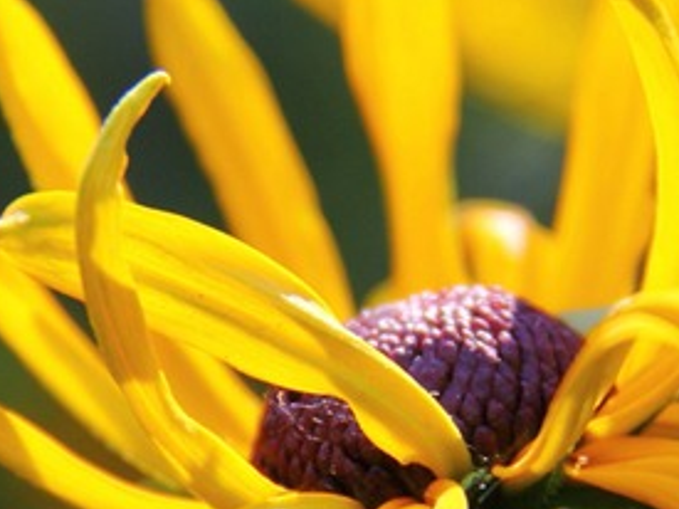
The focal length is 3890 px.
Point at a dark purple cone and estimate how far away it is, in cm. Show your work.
Pixel: (450, 364)
Endpoints: (258, 468), (566, 324)
Span in the image = sqrt((566 - 258)^2 + (468 - 324)^2) = 340 px
Physical span ≈ 1.9 cm
Distance from the camera = focal length * physical span / span in the image = 3890 * 1.9 / 340 = 21.7 cm
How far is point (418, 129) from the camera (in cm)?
23.9
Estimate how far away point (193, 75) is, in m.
0.243
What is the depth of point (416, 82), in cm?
23.8
